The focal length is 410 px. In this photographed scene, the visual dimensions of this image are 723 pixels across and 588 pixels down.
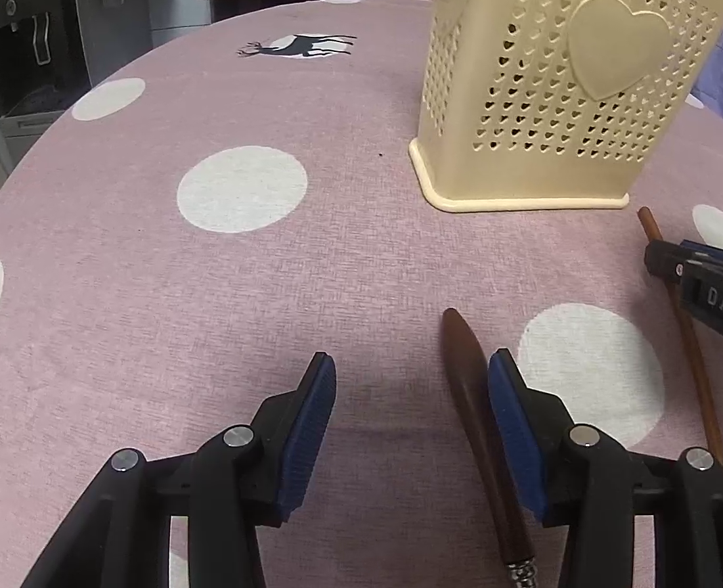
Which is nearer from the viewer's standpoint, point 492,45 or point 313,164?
point 492,45

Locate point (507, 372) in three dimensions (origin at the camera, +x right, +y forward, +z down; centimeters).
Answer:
(3.9, 10.3, 2.2)

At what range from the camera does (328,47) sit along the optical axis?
31.1cm

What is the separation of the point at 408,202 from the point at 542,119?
0.251 ft

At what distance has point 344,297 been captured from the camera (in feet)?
0.527

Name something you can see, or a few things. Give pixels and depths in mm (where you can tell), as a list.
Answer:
- cream perforated holder (563, 79): 132 mm
- dark brown handle (469, 393): 133 mm
- water dispenser (24, 32)
- pink dotted table (147, 276): 162 mm

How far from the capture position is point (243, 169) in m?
0.204

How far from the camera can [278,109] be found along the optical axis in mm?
242

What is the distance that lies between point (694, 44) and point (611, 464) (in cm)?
18.3

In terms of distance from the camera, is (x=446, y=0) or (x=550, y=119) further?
(x=550, y=119)

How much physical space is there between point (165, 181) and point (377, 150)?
122 mm

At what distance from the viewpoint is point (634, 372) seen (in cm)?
14.0

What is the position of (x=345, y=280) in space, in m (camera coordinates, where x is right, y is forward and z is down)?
(-0.006, 0.165, -0.006)

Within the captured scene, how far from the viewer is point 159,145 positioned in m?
0.217

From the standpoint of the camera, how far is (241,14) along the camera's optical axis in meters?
0.631

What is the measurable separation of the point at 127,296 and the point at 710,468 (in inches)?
7.98

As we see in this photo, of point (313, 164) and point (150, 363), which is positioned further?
point (313, 164)

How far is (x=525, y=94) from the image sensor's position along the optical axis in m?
0.140
